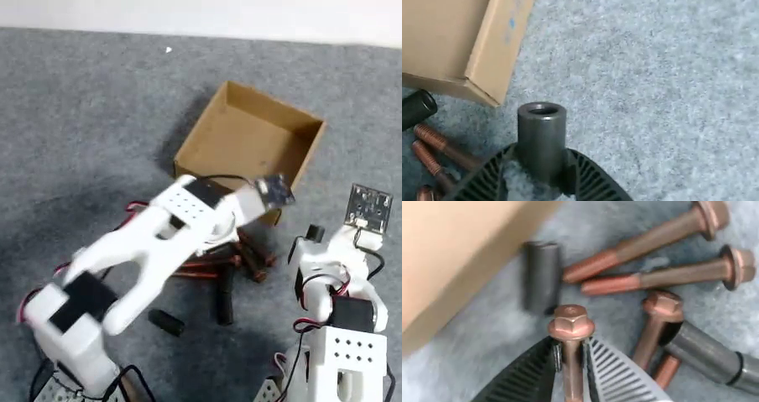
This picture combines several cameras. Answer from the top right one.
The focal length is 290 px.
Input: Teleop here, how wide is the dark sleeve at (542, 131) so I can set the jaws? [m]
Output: around 0.02 meters
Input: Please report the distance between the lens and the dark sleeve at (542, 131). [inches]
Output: around 4 inches
